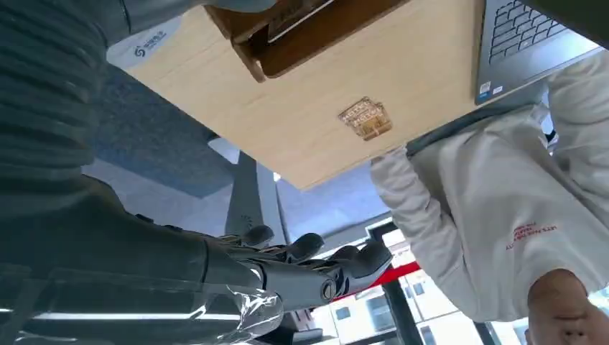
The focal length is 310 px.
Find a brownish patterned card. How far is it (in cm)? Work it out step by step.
Location: (364, 116)
Edge pixels: (353, 129), (384, 108)
Apparent span = √((384 − 353)² + (129 − 108)²) = 37 px
Physical span ≈ 6.1 cm
Distance from the camera = focal length × physical span / apparent span = 310 × 6.1 / 37 = 51.1 cm
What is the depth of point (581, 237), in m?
0.728
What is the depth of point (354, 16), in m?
0.193
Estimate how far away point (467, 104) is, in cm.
56.5
